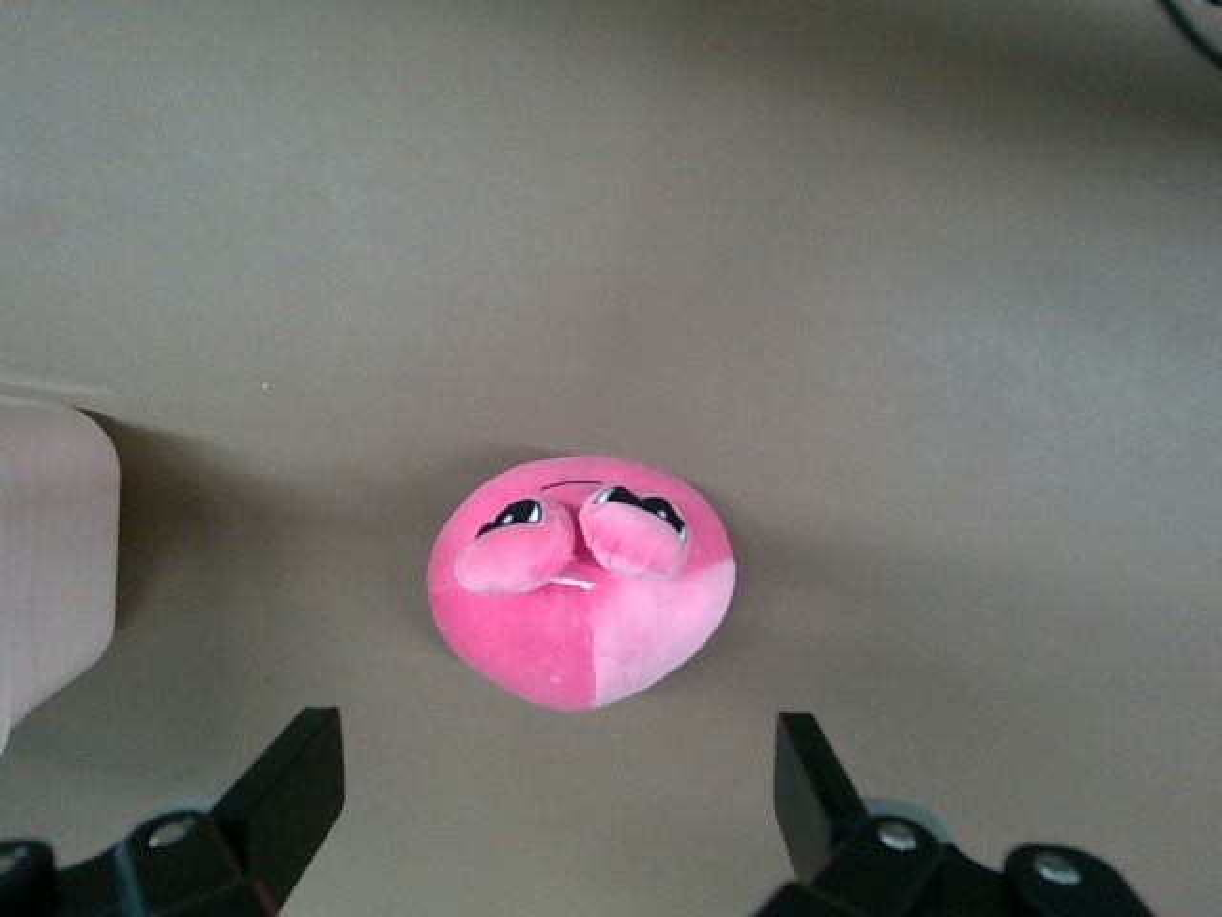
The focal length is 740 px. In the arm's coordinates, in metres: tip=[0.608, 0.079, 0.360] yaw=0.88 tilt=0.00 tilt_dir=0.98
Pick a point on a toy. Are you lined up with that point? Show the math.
Toy: pixel (583, 585)
Where the gripper would land: (588, 541)
Gap right in the picture ≈ -0.005 m
Gap up in the picture ≈ -0.029 m
Picture right, in the arm's axes = (cos(yaw), sin(yaw)) = (cos(0.88), sin(0.88)) = (0.637, 0.771)
Picture up, in the arm's axes = (-sin(yaw), cos(yaw)) = (-0.771, 0.637)
Move = gap right × picture right + gap up × picture up = -0.005 × (0.637, 0.771) + (-0.029) × (-0.771, 0.637) = (0.019, -0.022) m
New position = tip + move = (0.608, 0.079) + (0.019, -0.022) = (0.627, 0.057) m
Length of the move = √(0.019² + (-0.022)²) = 0.029 m
Lined up (within 0.02 m)? 0.029 ≥ 0.02, so no
